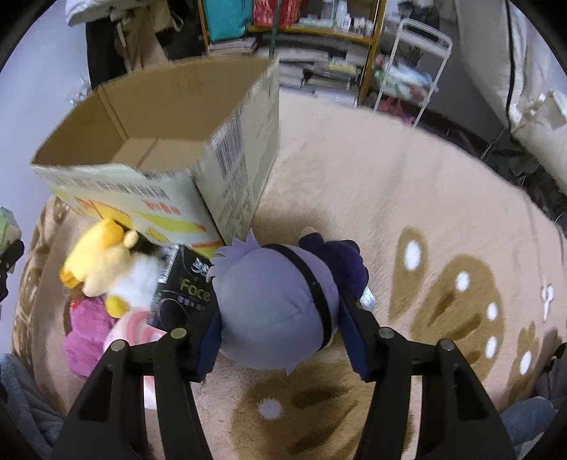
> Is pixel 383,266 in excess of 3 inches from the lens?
Yes.
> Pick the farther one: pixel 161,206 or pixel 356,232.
The farther one is pixel 356,232.
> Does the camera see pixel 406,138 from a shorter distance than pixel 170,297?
No.
